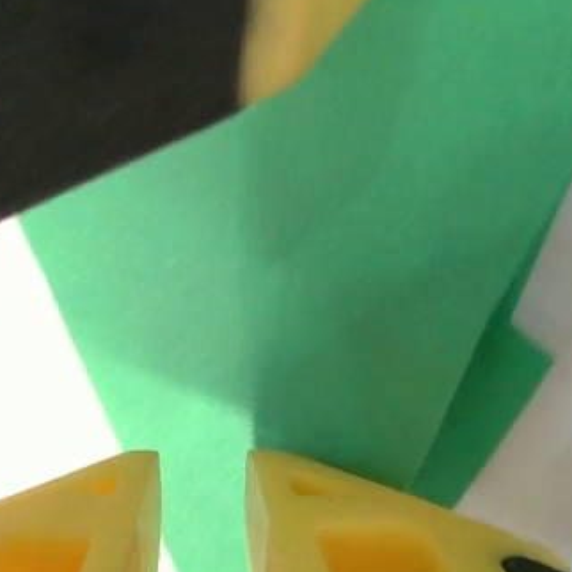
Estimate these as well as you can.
the green paper at (x=285, y=281) forward offset from the fingertips along the gripper's axis	14 mm
the green paper at (x=285, y=281) side relative to gripper (left/right)	right
